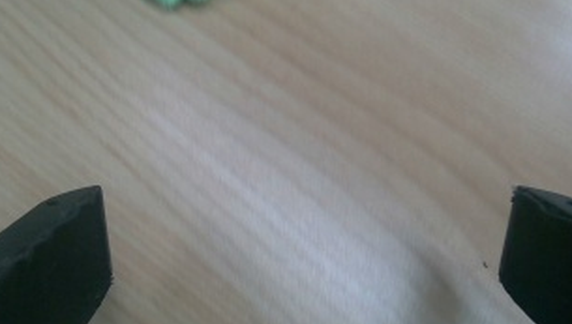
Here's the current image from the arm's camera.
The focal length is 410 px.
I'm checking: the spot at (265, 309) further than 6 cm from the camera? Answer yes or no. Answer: Yes.
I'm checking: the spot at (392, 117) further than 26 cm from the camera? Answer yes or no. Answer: No.
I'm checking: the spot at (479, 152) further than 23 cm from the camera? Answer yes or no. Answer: No.
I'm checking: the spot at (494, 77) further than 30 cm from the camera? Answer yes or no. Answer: No.
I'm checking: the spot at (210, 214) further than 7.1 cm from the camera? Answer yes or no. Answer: Yes.
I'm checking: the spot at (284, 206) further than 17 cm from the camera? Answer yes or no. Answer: No.
